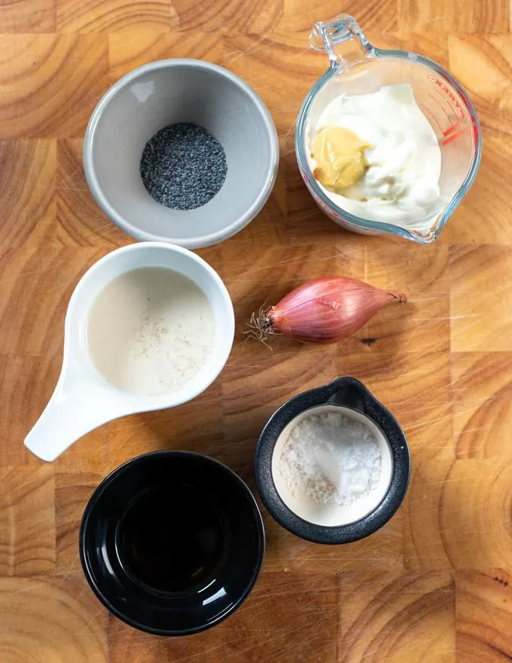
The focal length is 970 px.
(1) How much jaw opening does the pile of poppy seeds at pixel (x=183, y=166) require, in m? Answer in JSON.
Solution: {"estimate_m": 0.048}
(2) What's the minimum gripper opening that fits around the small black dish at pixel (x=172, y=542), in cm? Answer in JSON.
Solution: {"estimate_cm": 10.0}
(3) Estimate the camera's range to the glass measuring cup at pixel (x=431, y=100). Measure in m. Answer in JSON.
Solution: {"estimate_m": 0.517}
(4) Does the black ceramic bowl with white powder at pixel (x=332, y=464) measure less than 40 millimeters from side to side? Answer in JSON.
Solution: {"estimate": false}
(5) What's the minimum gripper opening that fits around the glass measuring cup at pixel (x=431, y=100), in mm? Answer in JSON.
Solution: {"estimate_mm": 95}
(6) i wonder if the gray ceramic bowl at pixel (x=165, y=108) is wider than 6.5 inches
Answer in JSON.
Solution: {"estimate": false}
